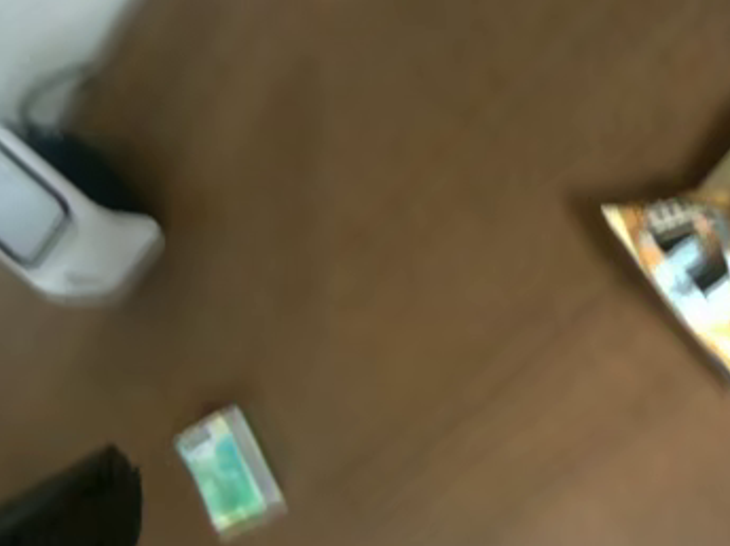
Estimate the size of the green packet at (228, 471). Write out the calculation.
Actual size ~ 8.9 cm
Endpoints: (204, 420), (254, 525)
Size in the image = sqrt((254 - 204)**2 + (525 - 420)**2) = 116 px
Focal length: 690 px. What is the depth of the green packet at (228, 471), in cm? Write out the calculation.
Depth = focal length * actual size / size in the image = 690 * 8.9 / 116 = 52.9 cm
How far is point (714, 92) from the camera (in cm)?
37.7
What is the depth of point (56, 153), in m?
0.497
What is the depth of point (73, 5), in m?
0.504
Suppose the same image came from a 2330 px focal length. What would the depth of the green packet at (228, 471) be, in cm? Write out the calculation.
Depth = focal length * actual size / size in the image = 2330 * 8.9 / 116 = 178.8 cm
